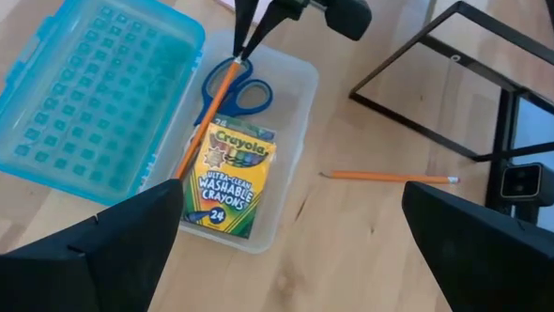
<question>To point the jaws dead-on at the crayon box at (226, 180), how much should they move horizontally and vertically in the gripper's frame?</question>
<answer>4.7 cm to the left and 7.7 cm down.</answer>
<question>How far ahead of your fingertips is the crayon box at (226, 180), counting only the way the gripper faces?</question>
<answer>16.9 cm.</answer>
